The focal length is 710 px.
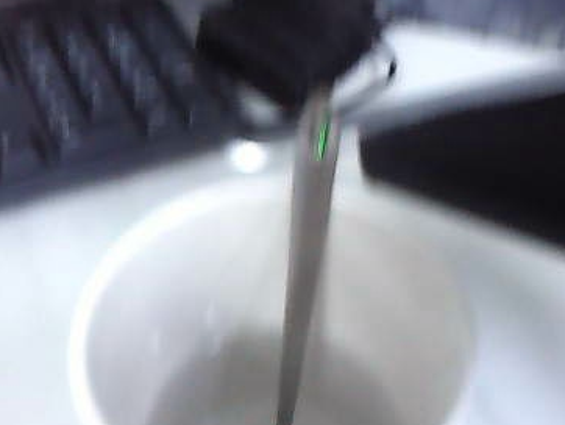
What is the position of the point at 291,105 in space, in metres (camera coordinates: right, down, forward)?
(0.005, -0.054, 0.363)

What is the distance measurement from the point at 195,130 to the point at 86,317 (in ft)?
0.629

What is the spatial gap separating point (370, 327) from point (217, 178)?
0.168 metres

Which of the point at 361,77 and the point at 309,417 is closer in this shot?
the point at 309,417

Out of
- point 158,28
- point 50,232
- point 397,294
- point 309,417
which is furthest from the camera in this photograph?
point 158,28

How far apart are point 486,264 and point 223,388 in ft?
0.460

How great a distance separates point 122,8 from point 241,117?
99mm

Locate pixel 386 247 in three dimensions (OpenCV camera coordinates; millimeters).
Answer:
(25, 9, 171)

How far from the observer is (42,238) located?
1.035 feet

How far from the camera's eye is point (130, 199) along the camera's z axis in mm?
332

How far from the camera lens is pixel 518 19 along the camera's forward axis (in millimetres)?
176

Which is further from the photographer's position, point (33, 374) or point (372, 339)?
point (33, 374)

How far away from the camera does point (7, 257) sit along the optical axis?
0.308 m

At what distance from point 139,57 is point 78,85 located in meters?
0.034

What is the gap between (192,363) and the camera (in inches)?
8.29

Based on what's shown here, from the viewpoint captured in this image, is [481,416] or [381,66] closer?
[481,416]

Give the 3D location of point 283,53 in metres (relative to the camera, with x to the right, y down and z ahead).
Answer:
(0.001, -0.079, 0.360)

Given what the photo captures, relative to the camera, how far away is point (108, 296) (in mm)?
154

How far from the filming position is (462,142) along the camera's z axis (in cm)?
10.4

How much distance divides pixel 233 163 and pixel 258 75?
0.160 ft

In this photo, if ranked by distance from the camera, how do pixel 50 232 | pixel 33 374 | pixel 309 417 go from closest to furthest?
1. pixel 309 417
2. pixel 33 374
3. pixel 50 232

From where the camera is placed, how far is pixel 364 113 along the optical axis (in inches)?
14.93

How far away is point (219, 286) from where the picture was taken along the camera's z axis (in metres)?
0.191
